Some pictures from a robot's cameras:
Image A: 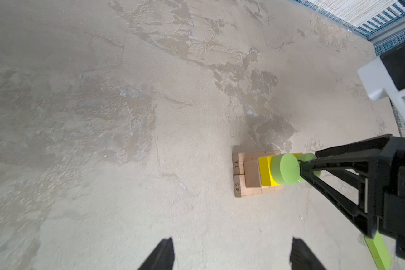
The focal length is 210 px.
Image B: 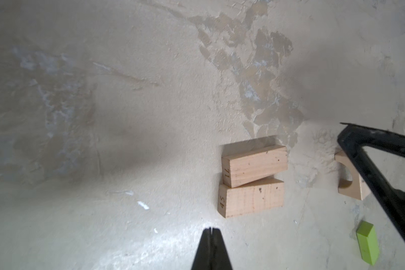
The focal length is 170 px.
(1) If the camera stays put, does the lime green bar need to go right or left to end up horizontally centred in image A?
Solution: left
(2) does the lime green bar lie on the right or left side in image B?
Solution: right
